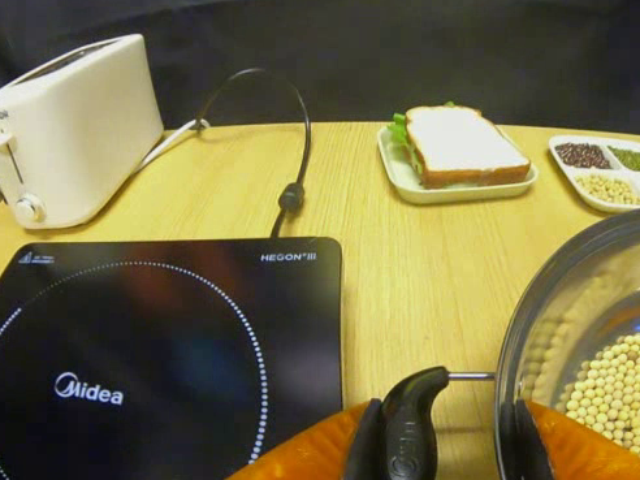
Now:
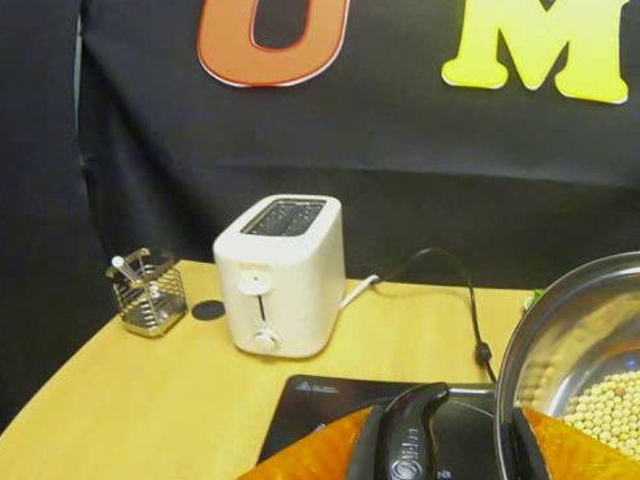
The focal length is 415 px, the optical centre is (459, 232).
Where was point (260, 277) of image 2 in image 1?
[4, 127]
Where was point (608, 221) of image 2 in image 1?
[510, 50]
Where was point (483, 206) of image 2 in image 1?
[339, 33]
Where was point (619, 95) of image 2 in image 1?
out of view
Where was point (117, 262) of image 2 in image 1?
out of view
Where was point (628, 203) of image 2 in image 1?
[538, 28]
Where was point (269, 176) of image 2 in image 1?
[103, 38]
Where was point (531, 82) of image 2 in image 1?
out of view
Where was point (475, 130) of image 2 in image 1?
out of view
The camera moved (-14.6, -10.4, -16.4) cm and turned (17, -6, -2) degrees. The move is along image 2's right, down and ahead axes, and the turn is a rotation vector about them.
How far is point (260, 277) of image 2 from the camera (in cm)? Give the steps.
Same point in image 1: (4, 127)
Lens distortion: too large to triangulate
Estimated depth: about 40.1 cm
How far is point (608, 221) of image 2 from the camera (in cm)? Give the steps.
Same point in image 1: (510, 50)
Lens distortion: too large to triangulate
Estimated depth: about 77.7 cm
